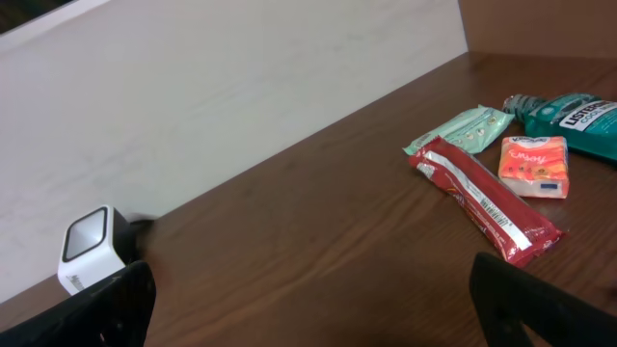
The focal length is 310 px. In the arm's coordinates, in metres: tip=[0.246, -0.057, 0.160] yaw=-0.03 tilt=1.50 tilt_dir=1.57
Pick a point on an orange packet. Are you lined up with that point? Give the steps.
Orange packet: at (534, 157)
Going straight down, the gripper lands: below the picture
Gap right in the picture ~ 0.173 m
Gap up in the picture ~ 0.196 m
Picture right, in the arm's axes = (cos(yaw), sin(yaw)) = (cos(-0.03), sin(-0.03)) = (1.000, -0.030)
Picture up, in the arm's axes = (-sin(yaw), cos(yaw)) = (0.030, 1.000)
Move = gap right * picture right + gap up * picture up = 0.173 * (1.000, -0.030) + 0.196 * (0.030, 1.000) = (0.179, 0.191) m
Target = tip + move = (0.246, -0.057) + (0.179, 0.191) = (0.425, 0.134) m
Distance to move = sqrt(0.179**2 + 0.191**2) = 0.262 m
Lined up (within 0.02 m)? 0.262 >= 0.02, so no
